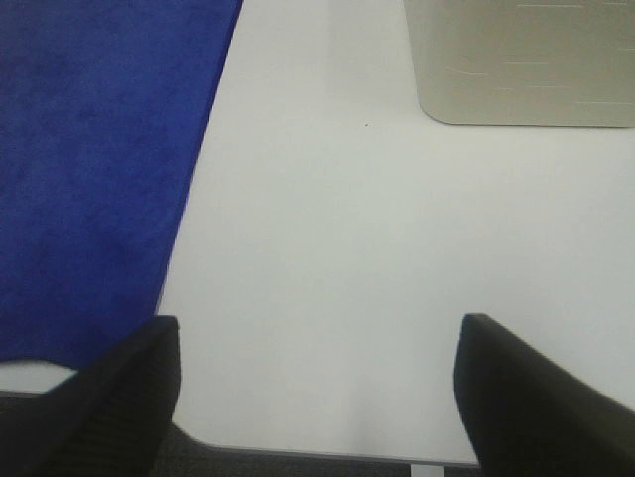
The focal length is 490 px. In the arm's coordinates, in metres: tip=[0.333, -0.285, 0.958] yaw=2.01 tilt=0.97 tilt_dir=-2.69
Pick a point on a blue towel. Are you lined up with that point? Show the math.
Blue towel: at (109, 81)
Going straight down, the gripper lands: below the picture
Gap right in the picture: about -0.191 m
Gap up in the picture: about 0.336 m
Picture right, in the arm's axes = (cos(yaw), sin(yaw)) = (cos(2.01), sin(2.01)) = (-0.425, 0.905)
Picture up, in the arm's axes = (-sin(yaw), cos(yaw)) = (-0.905, -0.425)
Move = gap right * picture right + gap up * picture up = -0.191 * (-0.425, 0.905) + 0.336 * (-0.905, -0.425) = (-0.223, -0.316) m
Goal = tip + move = (0.333, -0.285) + (-0.223, -0.316) = (0.110, -0.601) m
Distance to move = sqrt((-0.223)^2 + (-0.316)^2) = 0.387 m
Lined up (within 0.02 m)? 0.387 >= 0.02, so no
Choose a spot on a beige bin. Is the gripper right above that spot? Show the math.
Beige bin: at (499, 62)
Going straight down, the gripper lands: below the picture
Gap right in the picture: about 0.147 m
Gap up in the picture: about 0.283 m
Picture right, in the arm's axes = (cos(yaw), sin(yaw)) = (cos(2.01), sin(2.01)) = (-0.425, 0.905)
Picture up, in the arm's axes = (-sin(yaw), cos(yaw)) = (-0.905, -0.425)
Move = gap right * picture right + gap up * picture up = 0.147 * (-0.425, 0.905) + 0.283 * (-0.905, -0.425) = (-0.319, 0.013) m
Goal = tip + move = (0.333, -0.285) + (-0.319, 0.013) = (0.014, -0.272) m
Distance to move = sqrt((-0.319)^2 + 0.013^2) = 0.319 m
Lined up (within 0.02 m)? 0.319 >= 0.02, so no
